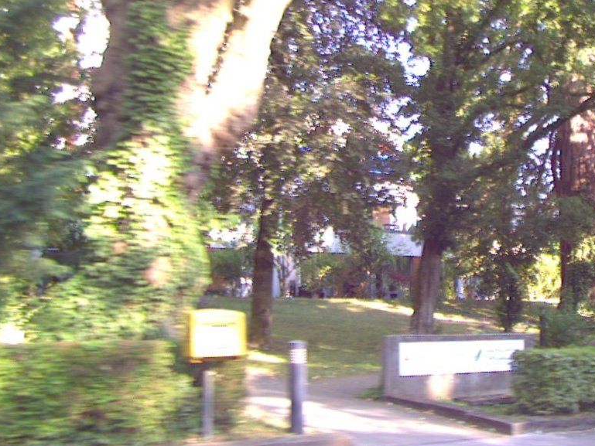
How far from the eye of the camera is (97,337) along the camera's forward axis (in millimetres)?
8334

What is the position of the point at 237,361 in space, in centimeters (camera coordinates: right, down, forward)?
(-62, 140, 801)

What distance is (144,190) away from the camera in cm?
860

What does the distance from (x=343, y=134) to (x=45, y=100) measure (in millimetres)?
7929

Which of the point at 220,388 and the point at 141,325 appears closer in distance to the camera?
the point at 220,388

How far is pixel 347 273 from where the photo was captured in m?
33.9

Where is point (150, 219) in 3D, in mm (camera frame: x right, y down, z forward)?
(-1600, -22, 8654)

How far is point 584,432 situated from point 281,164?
10884 mm

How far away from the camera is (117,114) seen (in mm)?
9182

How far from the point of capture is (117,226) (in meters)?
8.75

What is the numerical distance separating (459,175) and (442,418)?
8.64m

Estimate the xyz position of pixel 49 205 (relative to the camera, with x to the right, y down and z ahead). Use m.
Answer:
(-2.58, -0.16, 8.41)

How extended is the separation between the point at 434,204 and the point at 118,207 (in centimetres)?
1090

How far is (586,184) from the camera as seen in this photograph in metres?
27.9

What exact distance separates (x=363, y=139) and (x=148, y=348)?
397 inches

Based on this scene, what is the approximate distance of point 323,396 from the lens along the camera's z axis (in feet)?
37.6

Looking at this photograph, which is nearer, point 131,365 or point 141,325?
point 131,365

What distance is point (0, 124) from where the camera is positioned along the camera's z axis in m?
8.56

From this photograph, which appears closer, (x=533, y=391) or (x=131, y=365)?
(x=131, y=365)

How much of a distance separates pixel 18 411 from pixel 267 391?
560 cm

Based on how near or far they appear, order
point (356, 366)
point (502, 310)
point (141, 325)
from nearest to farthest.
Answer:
point (141, 325) < point (356, 366) < point (502, 310)

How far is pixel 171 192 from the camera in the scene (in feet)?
28.7

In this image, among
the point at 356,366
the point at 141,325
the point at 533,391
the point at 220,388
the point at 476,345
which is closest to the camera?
the point at 220,388
